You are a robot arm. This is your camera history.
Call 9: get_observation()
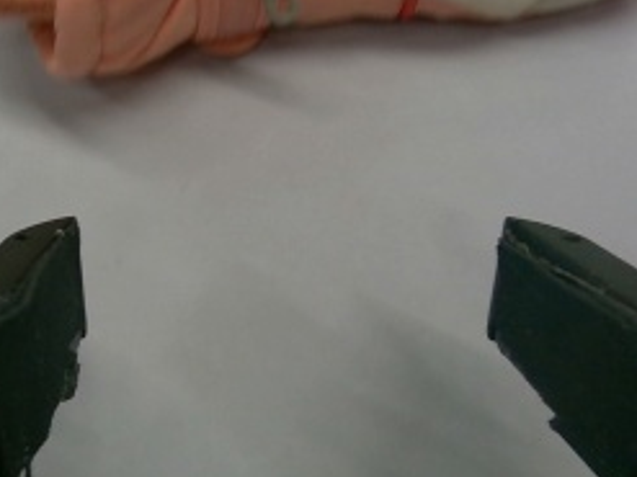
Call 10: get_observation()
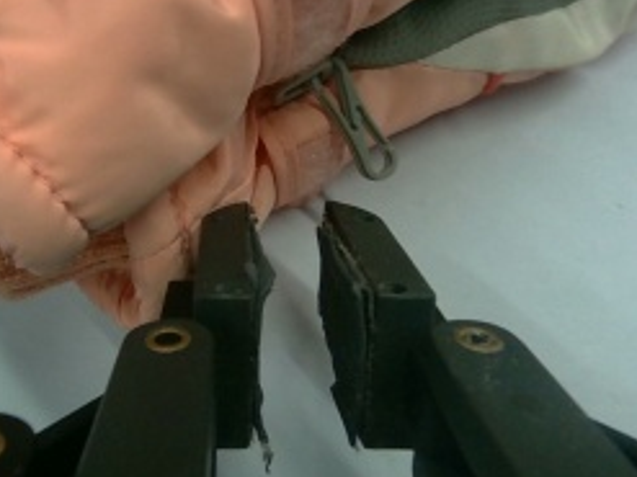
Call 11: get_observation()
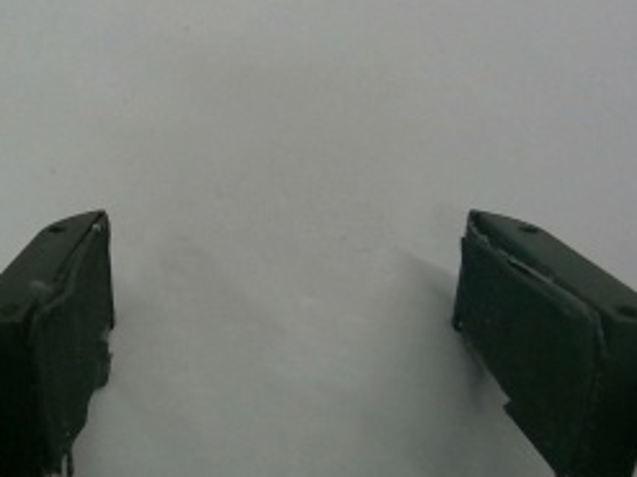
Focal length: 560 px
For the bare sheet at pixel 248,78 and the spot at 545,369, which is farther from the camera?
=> The bare sheet at pixel 248,78 is further.
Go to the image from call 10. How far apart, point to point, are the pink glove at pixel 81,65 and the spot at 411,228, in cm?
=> They're about 8.5 cm apart.
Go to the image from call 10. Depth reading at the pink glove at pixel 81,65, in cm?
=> The pink glove at pixel 81,65 sits about 7.6 cm away.
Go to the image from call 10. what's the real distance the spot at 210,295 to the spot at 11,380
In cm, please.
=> Close to 7.9 cm.
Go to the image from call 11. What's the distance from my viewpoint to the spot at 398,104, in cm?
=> I'd say 13.6 cm.
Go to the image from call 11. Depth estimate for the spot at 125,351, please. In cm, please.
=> Looks like 10.1 cm.
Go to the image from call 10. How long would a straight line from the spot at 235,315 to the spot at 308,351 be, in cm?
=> I get 5.6 cm.
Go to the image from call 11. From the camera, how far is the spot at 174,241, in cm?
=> Around 11.2 cm.
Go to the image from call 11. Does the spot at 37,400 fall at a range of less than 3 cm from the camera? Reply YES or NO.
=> NO
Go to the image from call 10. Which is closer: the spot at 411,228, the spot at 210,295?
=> The spot at 210,295 is nearer.
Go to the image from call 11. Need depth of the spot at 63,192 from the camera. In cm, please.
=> Depth: 11.4 cm.
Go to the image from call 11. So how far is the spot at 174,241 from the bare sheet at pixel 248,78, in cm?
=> Straight line: 4.7 cm.
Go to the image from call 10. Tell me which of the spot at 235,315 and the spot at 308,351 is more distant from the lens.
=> The spot at 308,351 is the more distant one.
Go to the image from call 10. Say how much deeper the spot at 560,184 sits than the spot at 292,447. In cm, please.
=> The spot at 560,184 is 2.4 cm farther back.
